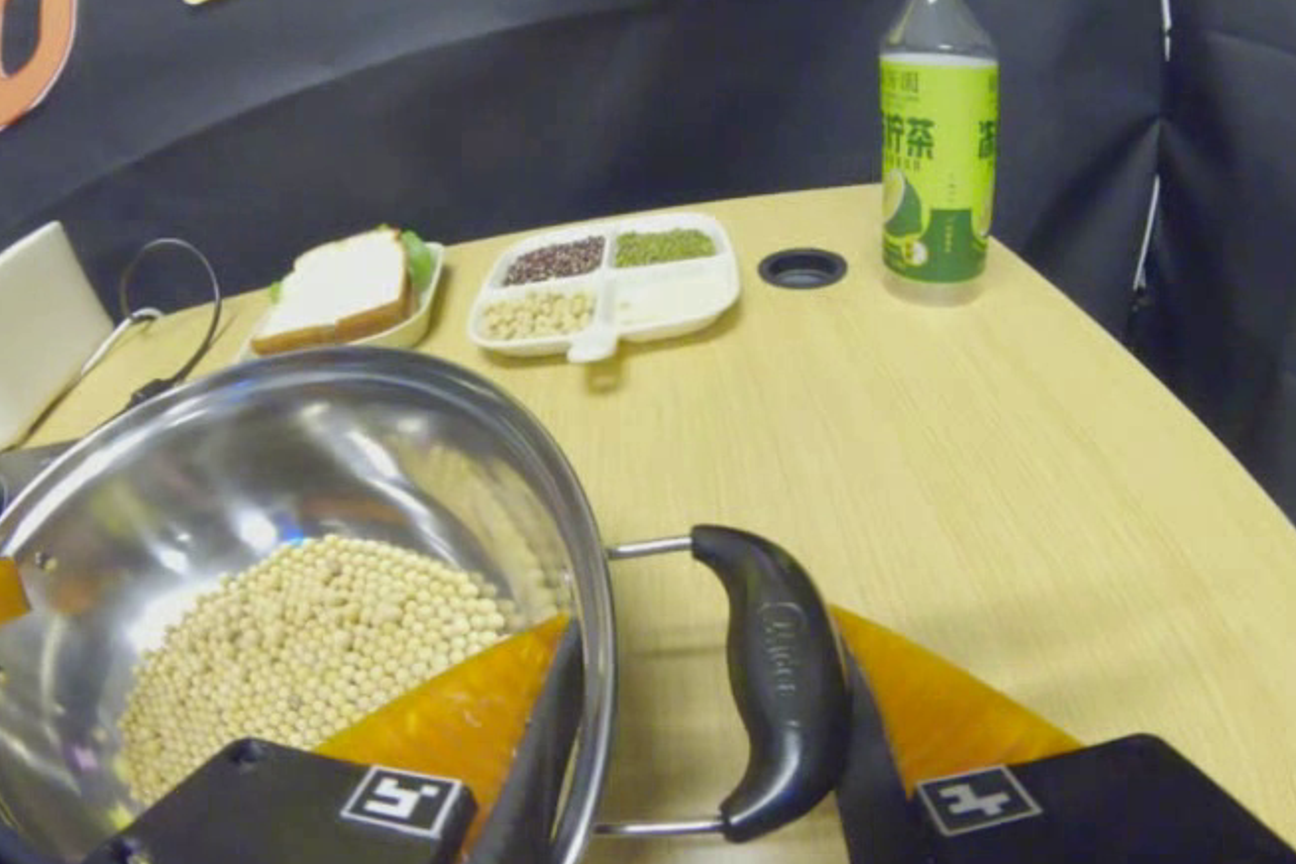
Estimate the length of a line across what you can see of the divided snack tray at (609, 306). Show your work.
Physical size: about 16.3 cm
Opposite edges: (471, 312), (735, 268)
Size in pixels = sqrt((735 - 471)^2 + (312 - 268)^2) = 268 px
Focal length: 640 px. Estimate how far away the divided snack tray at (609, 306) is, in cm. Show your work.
Depth = focal length * physical size / size in pixels = 640 * 16.3 / 268 = 38.9 cm
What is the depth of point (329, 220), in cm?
59.6
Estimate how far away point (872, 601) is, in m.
0.185
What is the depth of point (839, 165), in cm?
62.8
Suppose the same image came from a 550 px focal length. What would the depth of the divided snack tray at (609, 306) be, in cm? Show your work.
Depth = focal length * physical size / size in pixels = 550 * 16.3 / 268 = 33.5 cm
